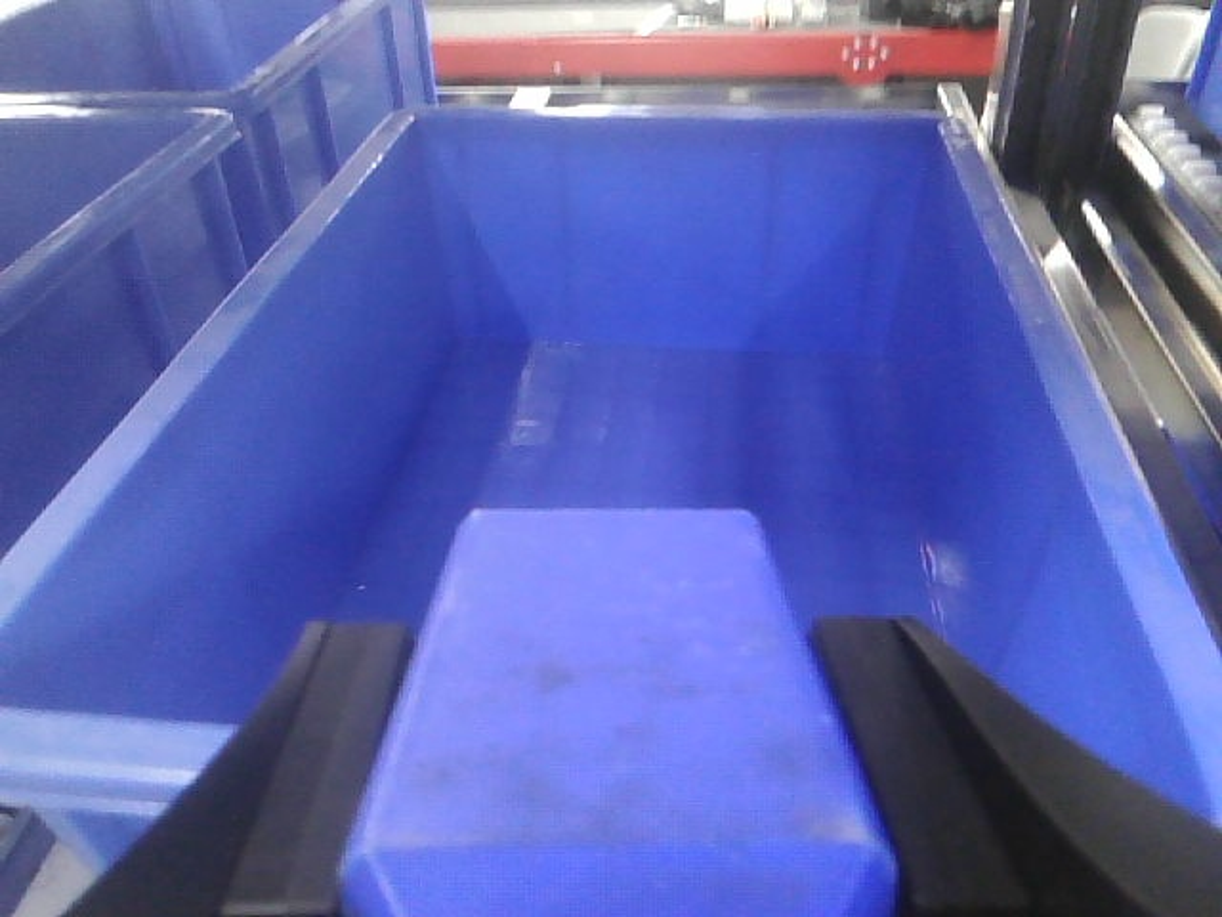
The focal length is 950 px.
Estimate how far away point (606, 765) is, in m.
0.077
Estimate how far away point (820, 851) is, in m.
0.070
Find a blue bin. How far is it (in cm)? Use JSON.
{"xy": [804, 329], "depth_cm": 65.0}
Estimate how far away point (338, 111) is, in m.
0.791
